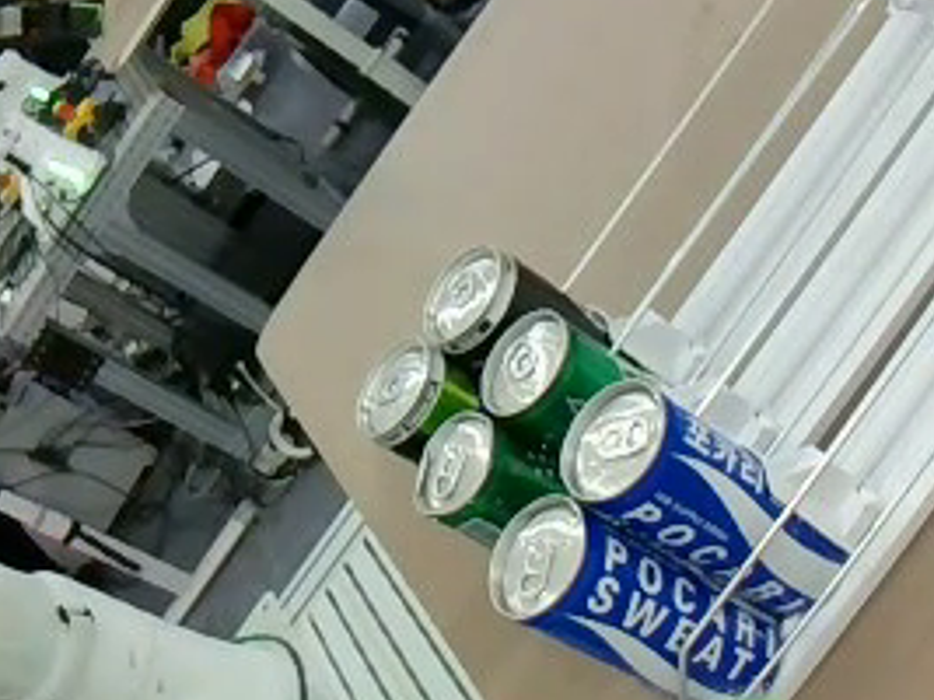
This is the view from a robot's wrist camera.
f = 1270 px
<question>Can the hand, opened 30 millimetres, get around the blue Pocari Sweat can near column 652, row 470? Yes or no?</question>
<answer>No</answer>
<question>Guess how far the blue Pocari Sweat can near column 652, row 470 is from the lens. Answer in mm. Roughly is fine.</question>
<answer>468 millimetres</answer>
